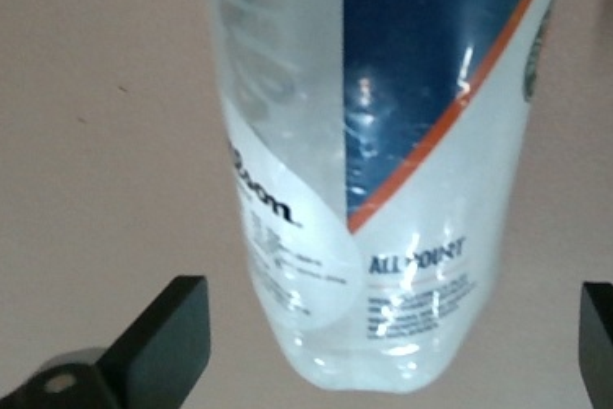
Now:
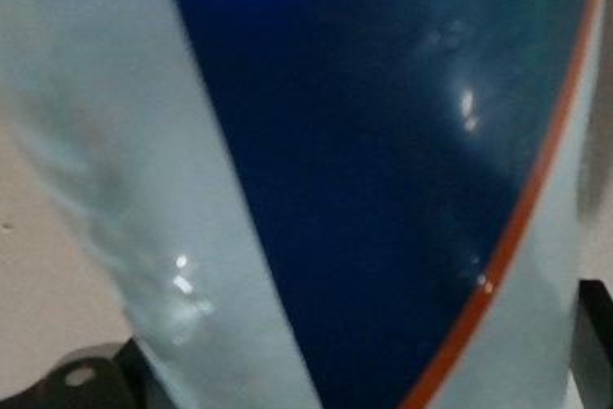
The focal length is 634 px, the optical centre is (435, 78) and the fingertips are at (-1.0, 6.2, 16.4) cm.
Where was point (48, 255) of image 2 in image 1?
[148, 116]
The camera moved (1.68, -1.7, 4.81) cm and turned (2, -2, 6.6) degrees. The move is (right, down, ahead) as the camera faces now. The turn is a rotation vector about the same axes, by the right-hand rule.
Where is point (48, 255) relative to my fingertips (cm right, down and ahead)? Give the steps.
In image 1: (148, 116)
Lens distortion: small
Corrected for the turn = (148, 116) rotated by (-2, 2, -6.6) degrees = (181, 169)
Shift in x = 181 - 48 = 133 px
Pixels from centre = 181 - 435 = -254 px
Depth = (focal length * move right - pixels from centre * move ahead) / shift = (634 * 1.68 - (-254) * 4.81) / 133 = (1065.12 - (-1221.74)) / 133 = 2286.86 / 133 = 17.2 cm
Right of the camera = (x - centre x) * depth / focal length = (48 - 435) * 17.2 / 634 = -10.5 cm
Down from the camera = (y - centre y) * depth / focal length = (255 - 78) * 17.2 / 634 = 4.8 cm
From the fingertips = (right, down, depth) - fingertips = (-10.5, 4.8, 17.2) - (-1.0, 6.2, 16.4) = (-9.5, -1.4, 0.8) cm
Between the fingers? no
